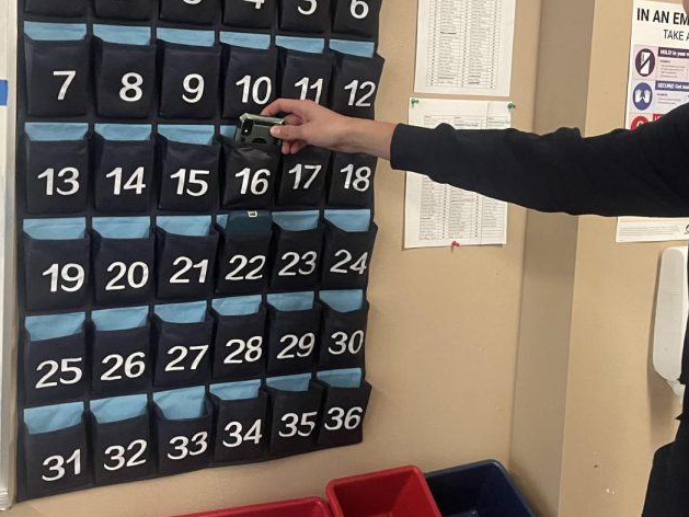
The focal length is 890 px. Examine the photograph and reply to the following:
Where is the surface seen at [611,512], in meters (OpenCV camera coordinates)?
(0.53, 0.50, 1.75)

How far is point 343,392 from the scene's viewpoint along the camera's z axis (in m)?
1.53

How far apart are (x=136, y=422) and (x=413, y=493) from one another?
511 mm

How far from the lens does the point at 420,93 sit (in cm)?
155

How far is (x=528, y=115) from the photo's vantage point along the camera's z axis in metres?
1.66

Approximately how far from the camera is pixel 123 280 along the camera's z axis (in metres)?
1.34

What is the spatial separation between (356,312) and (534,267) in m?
0.40

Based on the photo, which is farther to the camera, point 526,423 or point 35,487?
point 526,423

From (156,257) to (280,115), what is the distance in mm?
287

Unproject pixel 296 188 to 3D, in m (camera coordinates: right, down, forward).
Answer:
(-0.08, -0.11, 1.43)

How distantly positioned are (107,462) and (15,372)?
7.7 inches

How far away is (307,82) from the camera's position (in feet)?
4.53

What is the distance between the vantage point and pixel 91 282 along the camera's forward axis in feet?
4.34

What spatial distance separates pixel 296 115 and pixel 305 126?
25 mm

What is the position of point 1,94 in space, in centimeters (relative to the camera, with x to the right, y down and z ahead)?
(-46, -22, 121)

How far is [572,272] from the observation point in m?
1.61

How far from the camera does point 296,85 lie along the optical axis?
1372mm

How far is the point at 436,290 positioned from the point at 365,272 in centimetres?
19

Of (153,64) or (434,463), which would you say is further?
(434,463)

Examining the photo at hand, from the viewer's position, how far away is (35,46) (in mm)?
1202

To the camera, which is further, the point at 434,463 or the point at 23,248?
the point at 434,463
